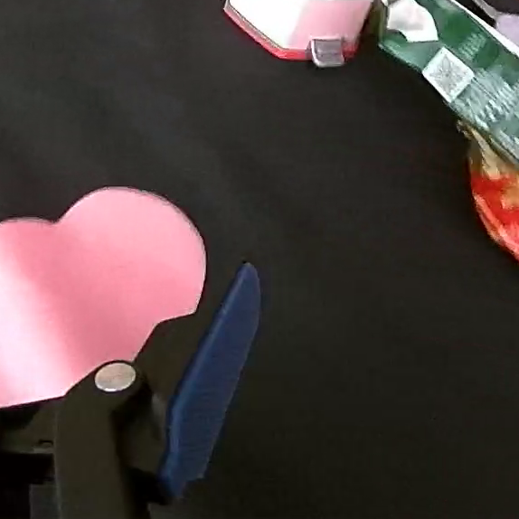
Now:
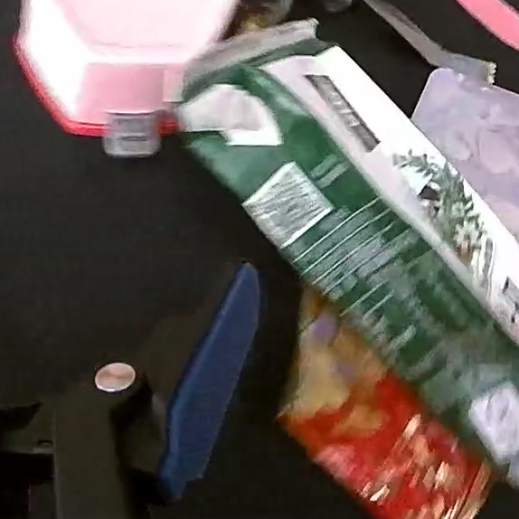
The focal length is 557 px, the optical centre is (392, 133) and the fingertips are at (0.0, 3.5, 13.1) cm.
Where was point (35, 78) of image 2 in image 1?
[244, 24]
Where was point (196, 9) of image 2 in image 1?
out of view
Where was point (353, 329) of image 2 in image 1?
[498, 148]
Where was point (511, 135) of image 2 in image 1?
out of view
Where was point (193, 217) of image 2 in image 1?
[374, 102]
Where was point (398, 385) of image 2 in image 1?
out of view
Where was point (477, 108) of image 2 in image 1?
out of view
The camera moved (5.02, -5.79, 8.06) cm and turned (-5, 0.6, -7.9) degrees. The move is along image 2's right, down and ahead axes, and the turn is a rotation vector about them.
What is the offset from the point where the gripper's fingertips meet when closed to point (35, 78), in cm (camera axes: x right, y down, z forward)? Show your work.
Match in image 1: (244, 24)
Lens distortion: too large to triangulate
Depth by eye ≈ 14.2 cm
Right of the camera ≈ -10.7 cm
Down from the camera ≈ -1.7 cm
Offset = (right, down, depth) - fingertips = (-10.7, -1.7, 14.2) - (0.0, 3.5, 13.1) = (-10.7, -5.2, 1.1) cm
Is that point where the fingertips would close? no
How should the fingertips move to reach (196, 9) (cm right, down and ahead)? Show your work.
Match in image 1: out of view, so can't triangulate
Depth by eye ≈ 14.8 cm
Right of the camera ≈ -5.6 cm
Down from the camera ≈ -3.5 cm
Offset = (right, down, depth) - fingertips = (-5.6, -3.5, 14.8) - (0.0, 3.5, 13.1) = (-5.6, -7.0, 1.7) cm
Is that point where the fingertips would close? no
